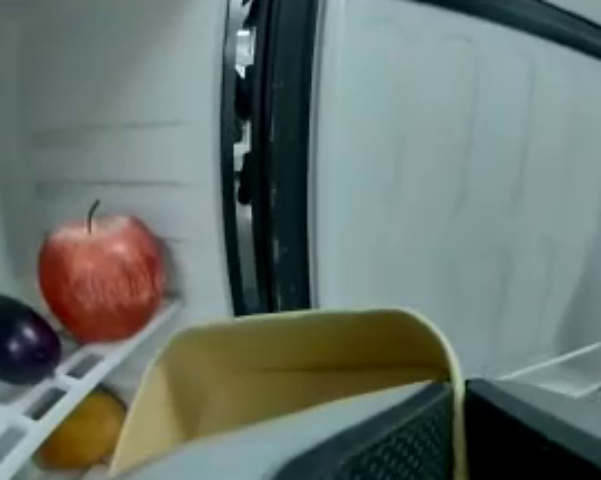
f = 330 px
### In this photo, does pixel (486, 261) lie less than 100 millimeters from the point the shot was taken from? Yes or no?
no

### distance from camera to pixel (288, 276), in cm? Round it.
It's roughly 26 centimeters from the lens.

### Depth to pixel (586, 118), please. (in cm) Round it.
23 centimeters, roughly.

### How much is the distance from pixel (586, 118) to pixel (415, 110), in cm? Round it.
The distance is about 19 centimeters.

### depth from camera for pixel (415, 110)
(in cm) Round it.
Maybe 23 centimeters.

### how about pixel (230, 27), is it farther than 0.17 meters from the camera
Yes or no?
yes

